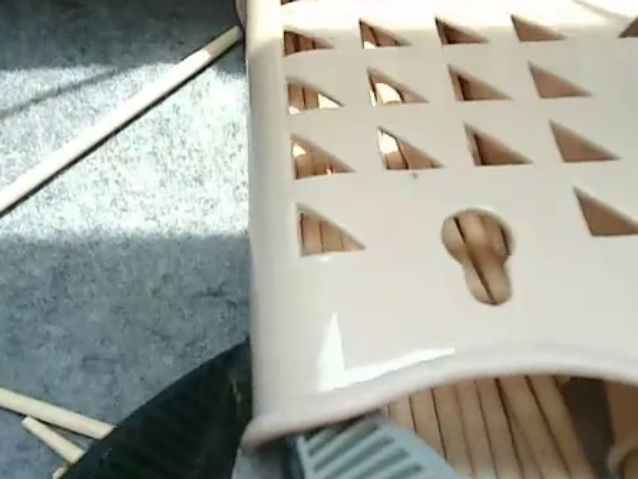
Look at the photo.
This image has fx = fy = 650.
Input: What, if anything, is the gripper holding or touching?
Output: A grey ridged fingertip appears to be at the rim of the pale plastic container, although it is unclear whether it is gripping it.
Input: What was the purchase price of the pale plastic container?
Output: The photo cannot show that.
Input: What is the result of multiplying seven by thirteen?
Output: Ninety-one.
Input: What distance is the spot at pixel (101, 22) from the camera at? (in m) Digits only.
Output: 0.235
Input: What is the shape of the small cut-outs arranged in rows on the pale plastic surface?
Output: Right-angled triangles.
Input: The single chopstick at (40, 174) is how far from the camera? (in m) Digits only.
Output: 0.225
